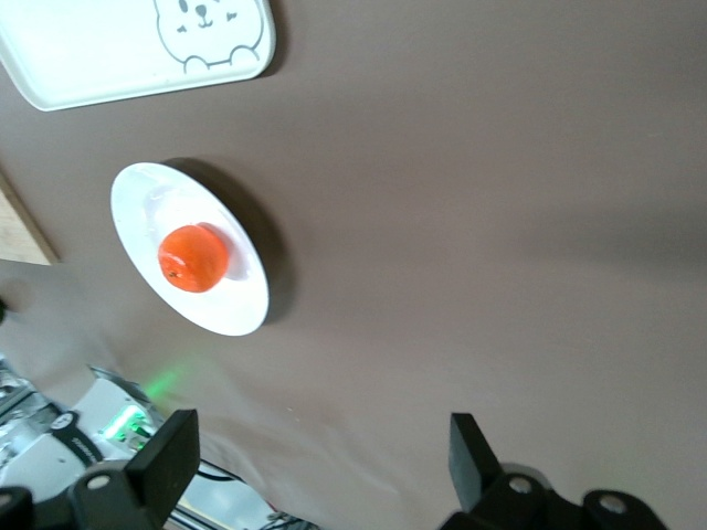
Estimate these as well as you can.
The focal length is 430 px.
Seen from the camera, pixel x=551, y=137 lies at a depth of 0.28 m.
Of the plate at x=238, y=306 and the orange at x=192, y=258, the one with the larger depth is the plate.
The range from the camera to pixel x=4, y=338 is 1.18 m.
Pixel x=31, y=202 has a depth from the camera of 0.66 m.
The distance from the camera to pixel x=273, y=84 comes out to 0.35 m.
